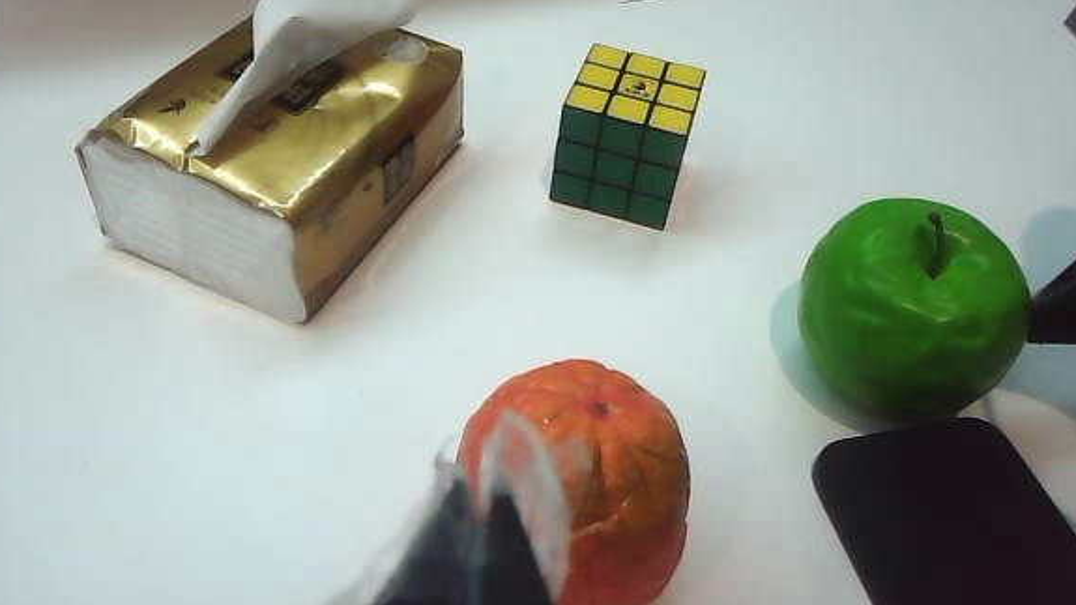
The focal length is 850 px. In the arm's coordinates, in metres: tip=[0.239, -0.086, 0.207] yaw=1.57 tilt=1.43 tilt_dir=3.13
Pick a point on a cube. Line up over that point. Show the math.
Cube: at (631, 102)
Where the gripper would land: below the image
Gap right in the image ≈ 0.047 m
Gap up in the image ≈ 0.270 m
Image right, in the arm's axes = (cos(yaw), sin(yaw)) = (cos(1.57), sin(1.57)) = (0.001, 1.000)
Image up, in the arm's axes = (-sin(yaw), cos(yaw)) = (-1.000, 0.001)
Move = gap right · image right + gap up · image up = 0.047 · (0.001, 1.000) + 0.270 · (-1.000, 0.001) = (-0.270, 0.047) m
Goal = tip + move = (0.239, -0.086) + (-0.270, 0.047) = (-0.031, -0.039) m
Distance to move = √((-0.270)² + 0.047²) = 0.274 m
Lined up before moving (within 0.02 m)? 0.274 ≥ 0.02, so no
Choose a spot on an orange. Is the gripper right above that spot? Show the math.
Orange: at (627, 499)
Where the gripper would land: below the image
Gap right in the image ≈ 0.035 m
Gap up in the image ≈ 0.077 m
Image right, in the arm's axes = (cos(yaw), sin(yaw)) = (cos(1.57), sin(1.57)) = (0.001, 1.000)
Image up, in the arm's axes = (-sin(yaw), cos(yaw)) = (-1.000, 0.001)
Move = gap right · image right + gap up · image up = 0.035 · (0.001, 1.000) + 0.077 · (-1.000, 0.001) = (-0.077, 0.035) m
Goal = tip + move = (0.239, -0.086) + (-0.077, 0.035) = (0.162, -0.051) m
Distance to move = √((-0.077)² + 0.035²) = 0.085 m
Lined up (within 0.02 m)? 0.085 ≥ 0.02, so no
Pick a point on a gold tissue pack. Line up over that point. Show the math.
Gold tissue pack: at (270, 218)
Where the gripper would land: below the image
Gap right in the image ≈ -0.088 m
Gap up in the image ≈ 0.181 m
Image right, in the arm's axes = (cos(yaw), sin(yaw)) = (cos(1.57), sin(1.57)) = (0.001, 1.000)
Image up, in the arm's axes = (-sin(yaw), cos(yaw)) = (-1.000, 0.001)
Move = gap right · image right + gap up · image up = -0.088 · (0.001, 1.000) + 0.181 · (-1.000, 0.001) = (-0.181, -0.088) m
Goal = tip + move = (0.239, -0.086) + (-0.181, -0.088) = (0.058, -0.174) m
Distance to move = √((-0.181)² + (-0.088)²) = 0.201 m
Lined up before moving (within 0.02 m)? 0.201 ≥ 0.02, so no
